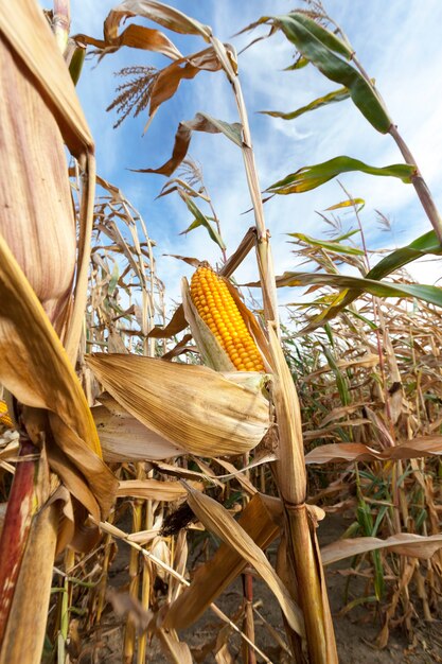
width across the papery husk at (186, 403)	8.4 cm
the papery husk at (186, 403) range from camera	45.6 cm
